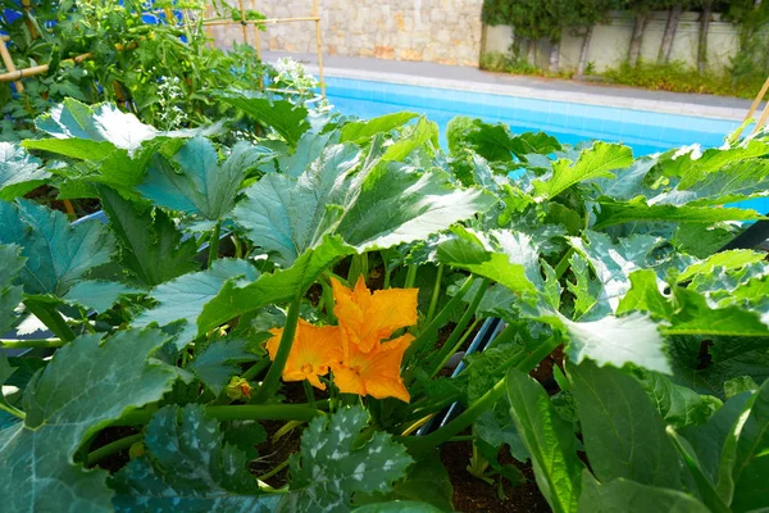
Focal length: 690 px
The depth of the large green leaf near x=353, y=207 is 855 millimetres.
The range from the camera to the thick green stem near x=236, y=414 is 861 millimetres.
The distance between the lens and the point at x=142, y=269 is 905 millimetres.
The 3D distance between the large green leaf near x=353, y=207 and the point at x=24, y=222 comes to 422 millimetres.
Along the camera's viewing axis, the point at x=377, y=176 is 858 millimetres out.
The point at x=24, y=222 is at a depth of 880 millimetres.
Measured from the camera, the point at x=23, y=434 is 789 millimetres away.
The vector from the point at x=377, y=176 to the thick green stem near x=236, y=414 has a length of 346 millimetres.
